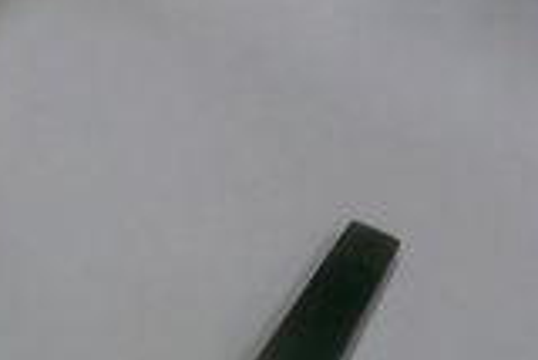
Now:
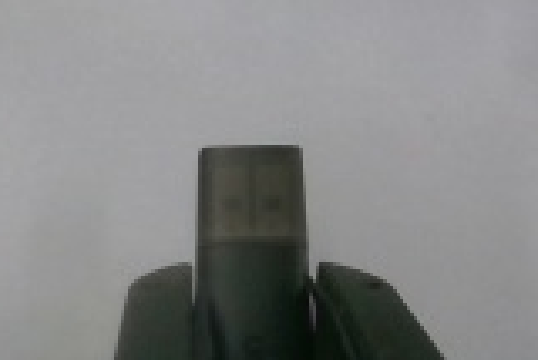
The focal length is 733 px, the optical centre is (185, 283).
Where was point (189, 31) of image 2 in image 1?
[332, 58]
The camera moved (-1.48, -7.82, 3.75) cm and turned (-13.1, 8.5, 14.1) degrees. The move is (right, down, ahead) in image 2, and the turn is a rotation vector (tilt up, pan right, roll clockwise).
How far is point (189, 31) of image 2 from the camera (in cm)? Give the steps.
Same point in image 1: (332, 58)
Lens distortion: small
Without the rotation = (332, 58) rotated by (13.1, -8.5, -14.1) degrees = (145, -156)
Parallax in y = -156 - 31 = -187 px
Pixels from centre = -156 - 283 = -439 px
Depth = (focal length * move down - pixels from centre * move ahead) / parallax = (733 * (-7.82) - (-439) * 3.75) / (-187) = (-5732.06 - (-1646.25)) / (-187) = -4085.81 / (-187) = 21.8 cm
